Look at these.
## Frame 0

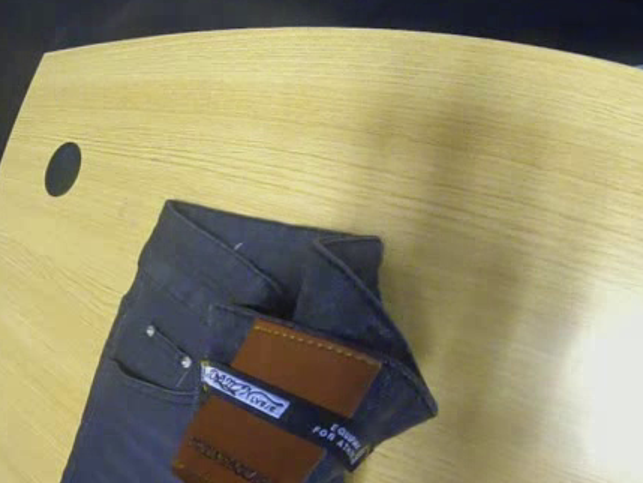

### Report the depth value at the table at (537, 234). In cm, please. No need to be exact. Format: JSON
{"answer_cm": 22}

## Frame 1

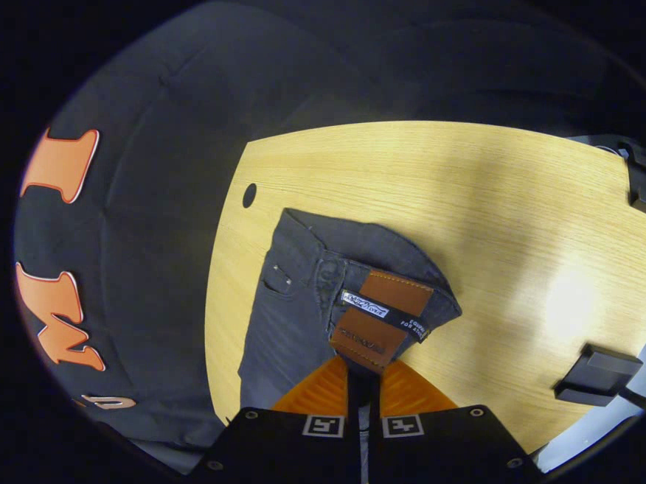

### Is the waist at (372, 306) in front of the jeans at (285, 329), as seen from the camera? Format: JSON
{"answer": true}

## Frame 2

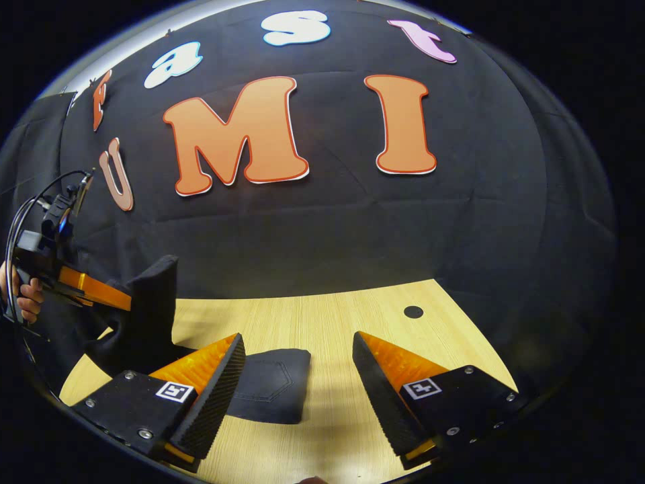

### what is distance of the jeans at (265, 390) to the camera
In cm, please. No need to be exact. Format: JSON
{"answer_cm": 28}

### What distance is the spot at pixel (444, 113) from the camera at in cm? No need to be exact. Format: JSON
{"answer_cm": 38}

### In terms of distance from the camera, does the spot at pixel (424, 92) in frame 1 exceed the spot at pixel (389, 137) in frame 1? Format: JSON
{"answer": true}

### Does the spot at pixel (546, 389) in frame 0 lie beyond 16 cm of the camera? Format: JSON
{"answer": true}

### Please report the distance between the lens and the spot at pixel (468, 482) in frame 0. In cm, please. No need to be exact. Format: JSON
{"answer_cm": 21}

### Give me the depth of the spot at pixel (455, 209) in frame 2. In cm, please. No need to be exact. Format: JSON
{"answer_cm": 51}

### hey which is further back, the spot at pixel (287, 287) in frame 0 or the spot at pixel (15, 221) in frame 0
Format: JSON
{"answer": "spot at pixel (15, 221) in frame 0"}

